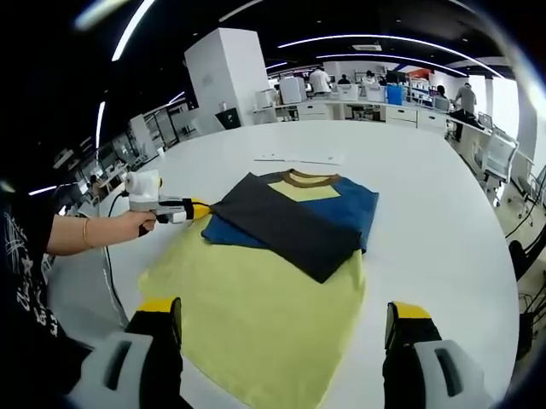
Depth reading at the thin pale strip at pixel (299,160) in mm?
Answer: 514 mm
Determine the distance from the thin pale strip at pixel (299,160) to the yellow garment at pixel (256,307). Give it in mm.
Answer: 429 mm
how far away is the yellow garment at pixel (256,307) from the camera in this shot
Give it in mm.
Answer: 205 mm
Could you estimate how far the spot at (249,113) is from the camera in mm?
Answer: 2572 mm
What's the depth of the spot at (374,249) in this frame in mm?
Answer: 233 mm
Estimate depth: the spot at (365,167). Give it in mm.
Answer: 418 mm
depth from camera for the spot at (209,193)
Give it in mm.
Answer: 470 mm
